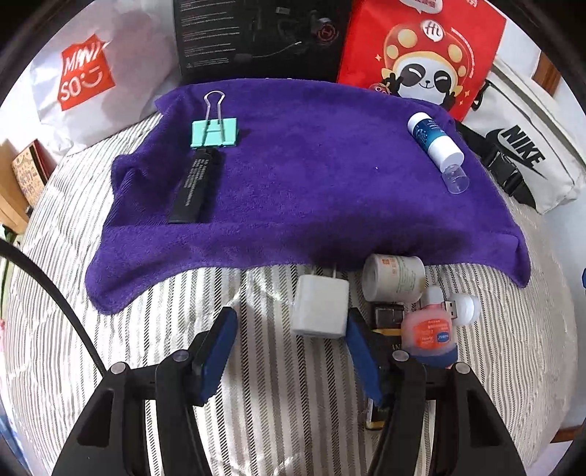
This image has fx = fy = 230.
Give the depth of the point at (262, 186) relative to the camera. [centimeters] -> 16.1
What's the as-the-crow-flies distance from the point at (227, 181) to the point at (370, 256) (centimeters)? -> 11.6
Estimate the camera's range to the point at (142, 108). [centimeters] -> 19.9
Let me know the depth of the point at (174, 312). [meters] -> 0.121
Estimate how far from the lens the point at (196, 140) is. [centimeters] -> 17.2
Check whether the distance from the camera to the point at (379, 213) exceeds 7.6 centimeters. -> yes
